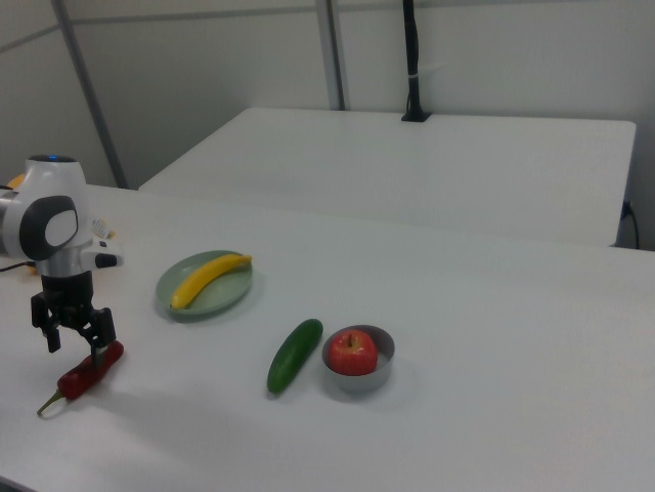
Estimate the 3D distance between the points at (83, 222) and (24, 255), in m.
0.126
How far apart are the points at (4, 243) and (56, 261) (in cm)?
11.5
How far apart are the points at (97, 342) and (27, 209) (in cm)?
27.8
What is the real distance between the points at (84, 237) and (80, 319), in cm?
14.2
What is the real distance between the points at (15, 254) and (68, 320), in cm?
19.2
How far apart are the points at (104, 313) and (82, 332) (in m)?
0.050
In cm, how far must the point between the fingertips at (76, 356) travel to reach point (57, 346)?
4.3
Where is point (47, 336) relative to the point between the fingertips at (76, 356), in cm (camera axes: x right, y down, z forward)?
-4.6, -3.4, -0.6
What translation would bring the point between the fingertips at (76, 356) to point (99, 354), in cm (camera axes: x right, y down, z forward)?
5.2, -0.9, -3.2
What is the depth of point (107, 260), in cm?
98.6
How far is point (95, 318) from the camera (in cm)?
99.0
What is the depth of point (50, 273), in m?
0.952
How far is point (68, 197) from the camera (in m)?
0.908
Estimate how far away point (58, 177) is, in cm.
89.7
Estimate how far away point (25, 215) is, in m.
0.830
